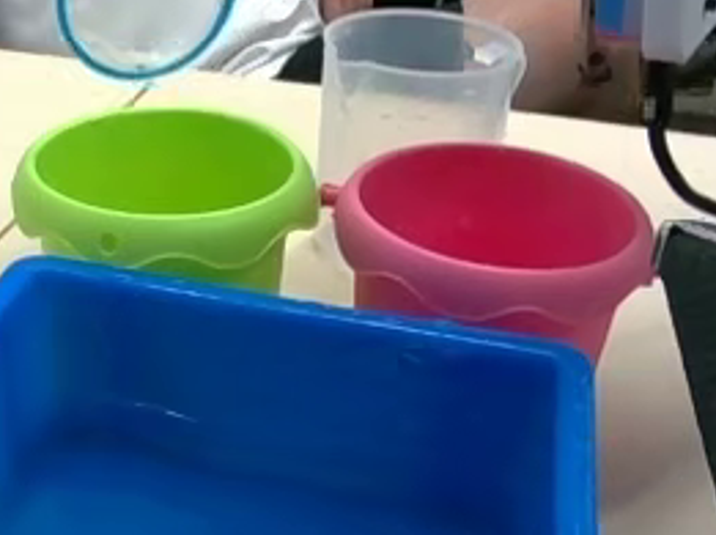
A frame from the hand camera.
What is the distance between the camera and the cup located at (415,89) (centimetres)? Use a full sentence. From where the picture was taken, the cup located at (415,89) is about 46.7 cm away.
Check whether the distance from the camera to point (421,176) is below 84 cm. Yes.
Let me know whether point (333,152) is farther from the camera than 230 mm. Yes.
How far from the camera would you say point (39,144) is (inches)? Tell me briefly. The camera sees point (39,144) at a depth of 15.7 in.
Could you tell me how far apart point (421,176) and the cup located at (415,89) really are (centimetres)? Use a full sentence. In the real scene, point (421,176) and the cup located at (415,89) are separated by 5.1 cm, point to point.
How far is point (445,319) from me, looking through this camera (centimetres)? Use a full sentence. From where the picture was taken, point (445,319) is about 36.4 cm away.
